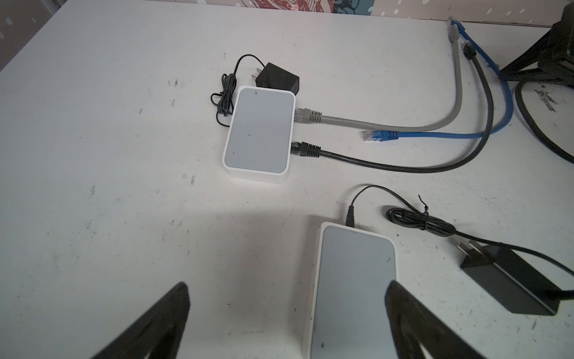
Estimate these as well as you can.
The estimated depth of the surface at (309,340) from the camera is 15 cm.
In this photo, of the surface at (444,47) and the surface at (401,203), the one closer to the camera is the surface at (401,203).
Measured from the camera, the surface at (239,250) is 19 cm away.
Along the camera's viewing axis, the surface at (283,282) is 18 cm out.
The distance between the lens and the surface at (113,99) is 27 cm.
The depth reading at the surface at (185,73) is 30 cm.
